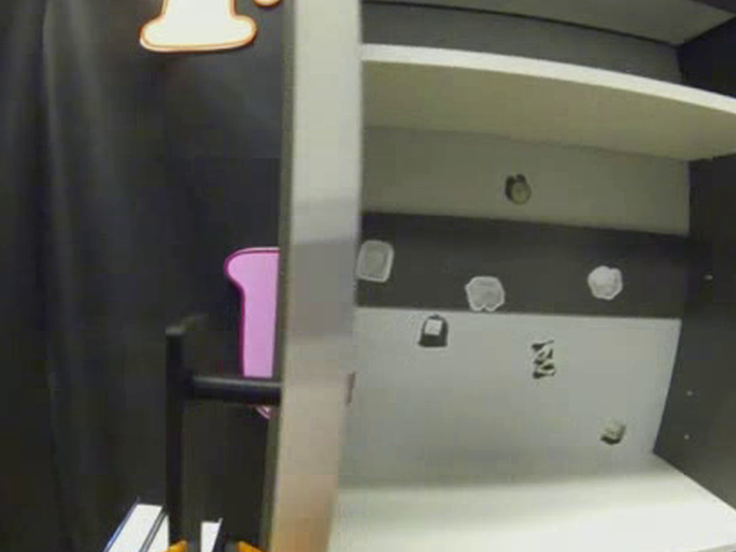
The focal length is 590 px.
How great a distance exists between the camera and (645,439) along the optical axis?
0.703 meters

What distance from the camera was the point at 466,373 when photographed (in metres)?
0.695

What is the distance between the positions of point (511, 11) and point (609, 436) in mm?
616

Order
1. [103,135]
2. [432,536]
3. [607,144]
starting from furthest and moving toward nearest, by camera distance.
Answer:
[103,135] → [607,144] → [432,536]

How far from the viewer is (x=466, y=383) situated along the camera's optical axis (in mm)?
697

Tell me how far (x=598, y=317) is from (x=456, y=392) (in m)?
0.211

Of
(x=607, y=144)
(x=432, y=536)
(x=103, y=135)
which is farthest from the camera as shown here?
(x=103, y=135)

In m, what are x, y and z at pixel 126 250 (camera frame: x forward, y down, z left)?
(0.765, -0.043, 0.341)

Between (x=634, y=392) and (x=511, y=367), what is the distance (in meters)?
0.186

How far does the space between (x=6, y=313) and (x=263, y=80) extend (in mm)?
519

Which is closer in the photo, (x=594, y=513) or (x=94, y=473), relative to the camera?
(x=594, y=513)

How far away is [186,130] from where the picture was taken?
763 millimetres

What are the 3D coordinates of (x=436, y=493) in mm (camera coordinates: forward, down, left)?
(611, 276, -89)

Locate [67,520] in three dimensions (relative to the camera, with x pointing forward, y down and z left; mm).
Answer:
(771, 465, 473)

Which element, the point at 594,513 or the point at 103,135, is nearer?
the point at 594,513

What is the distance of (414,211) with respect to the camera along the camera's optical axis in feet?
2.225

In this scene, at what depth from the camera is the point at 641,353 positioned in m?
0.693

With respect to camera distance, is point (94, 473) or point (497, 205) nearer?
point (497, 205)

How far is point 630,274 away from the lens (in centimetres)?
68.3

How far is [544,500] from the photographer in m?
0.579

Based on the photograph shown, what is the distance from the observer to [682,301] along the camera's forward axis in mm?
685

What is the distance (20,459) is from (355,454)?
480mm

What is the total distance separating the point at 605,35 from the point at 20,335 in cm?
92.8
